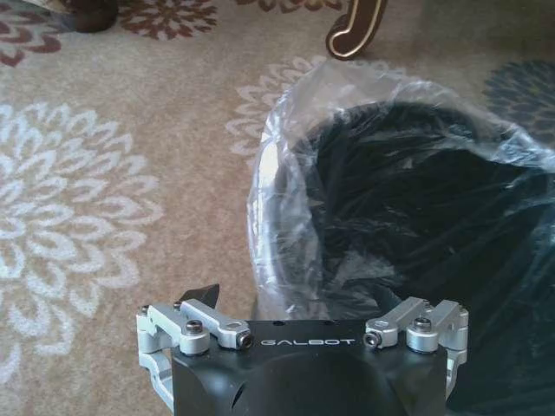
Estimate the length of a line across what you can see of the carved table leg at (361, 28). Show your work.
Actual size ≈ 7.3 cm
Opposite edges: (341, 16), (373, 36)
Size in the image = √((373 − 341)² + (36 − 16)²) = 38 px
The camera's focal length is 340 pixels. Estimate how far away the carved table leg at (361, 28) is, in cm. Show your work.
Depth = focal length × actual size ÷ size in the image = 340 × 7.3 ÷ 38 = 65.3 cm
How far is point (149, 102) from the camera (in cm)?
59.1
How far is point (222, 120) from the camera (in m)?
0.586
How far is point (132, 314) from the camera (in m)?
0.404
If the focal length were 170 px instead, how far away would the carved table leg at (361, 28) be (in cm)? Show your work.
Depth = focal length × actual size ÷ size in the image = 170 × 7.3 ÷ 38 = 32.7 cm
